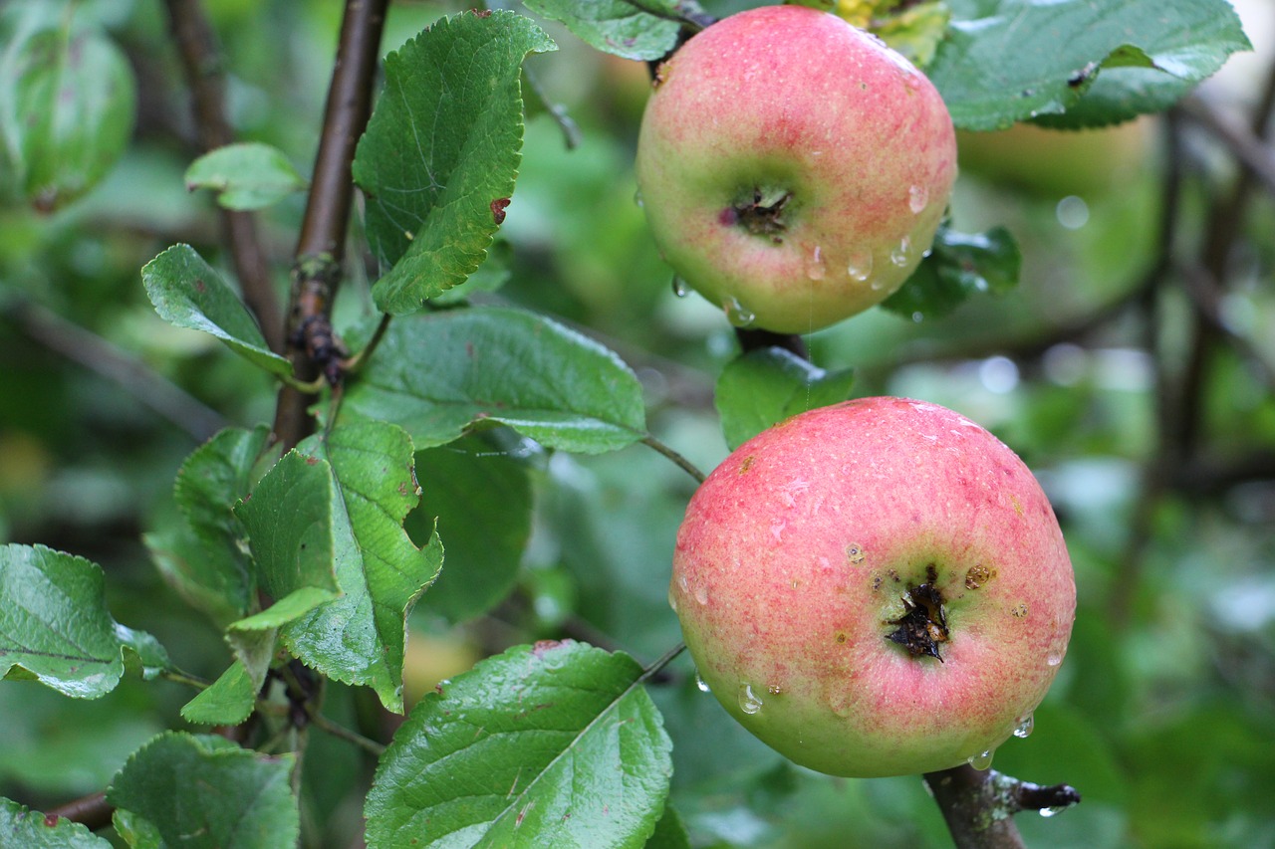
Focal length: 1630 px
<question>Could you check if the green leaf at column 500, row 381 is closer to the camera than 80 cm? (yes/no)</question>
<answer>Yes</answer>
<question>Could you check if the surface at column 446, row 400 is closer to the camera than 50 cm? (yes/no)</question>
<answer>Yes</answer>
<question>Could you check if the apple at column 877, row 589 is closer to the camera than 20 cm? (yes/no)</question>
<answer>No</answer>
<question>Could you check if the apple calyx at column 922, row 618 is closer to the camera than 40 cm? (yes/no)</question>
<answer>Yes</answer>
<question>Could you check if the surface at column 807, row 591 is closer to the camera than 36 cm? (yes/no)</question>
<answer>Yes</answer>
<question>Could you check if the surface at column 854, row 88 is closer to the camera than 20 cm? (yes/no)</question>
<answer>No</answer>
